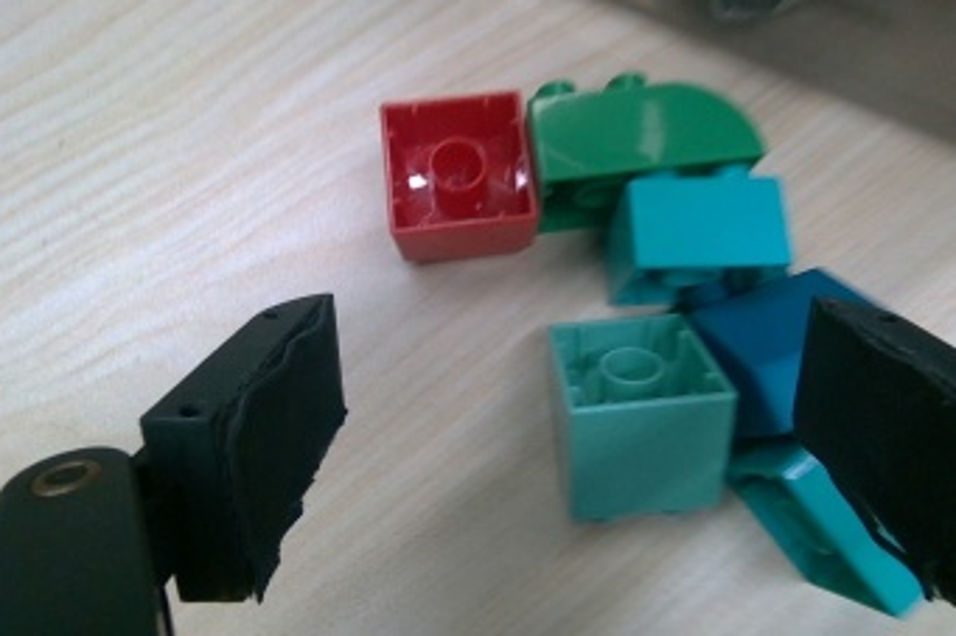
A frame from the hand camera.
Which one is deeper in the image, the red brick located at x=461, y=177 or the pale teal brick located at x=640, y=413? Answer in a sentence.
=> As for the pale teal brick located at x=640, y=413 and the red brick located at x=461, y=177, the farther away is the red brick.
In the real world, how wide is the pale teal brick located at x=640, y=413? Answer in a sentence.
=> The pale teal brick located at x=640, y=413 is roughly 0.033 m across.
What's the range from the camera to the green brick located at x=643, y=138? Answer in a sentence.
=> Along the camera's viewing axis, the green brick located at x=643, y=138 is 0.126 m out.
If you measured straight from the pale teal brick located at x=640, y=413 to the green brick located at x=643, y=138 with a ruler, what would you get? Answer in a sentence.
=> A string stretched from the pale teal brick located at x=640, y=413 to the green brick located at x=643, y=138 would measure 0.056 m.
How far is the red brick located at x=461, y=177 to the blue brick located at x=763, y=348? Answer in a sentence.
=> As the crow flies, the red brick located at x=461, y=177 to the blue brick located at x=763, y=348 is 0.075 m.
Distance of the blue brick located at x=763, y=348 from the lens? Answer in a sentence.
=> From where the picture was taken, the blue brick located at x=763, y=348 is about 0.119 m away.
